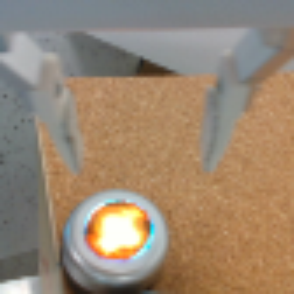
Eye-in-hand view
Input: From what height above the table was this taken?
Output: roughly 24.4 cm
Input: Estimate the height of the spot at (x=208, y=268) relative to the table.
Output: roughly 0.0 cm
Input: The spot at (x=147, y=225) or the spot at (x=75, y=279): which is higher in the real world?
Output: the spot at (x=147, y=225)
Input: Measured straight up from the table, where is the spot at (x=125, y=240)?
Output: roughly 4.2 cm
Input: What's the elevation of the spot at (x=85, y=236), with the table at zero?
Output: roughly 4.0 cm
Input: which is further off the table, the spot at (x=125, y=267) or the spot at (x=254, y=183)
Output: the spot at (x=125, y=267)
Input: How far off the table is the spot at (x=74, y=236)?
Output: roughly 3.8 cm
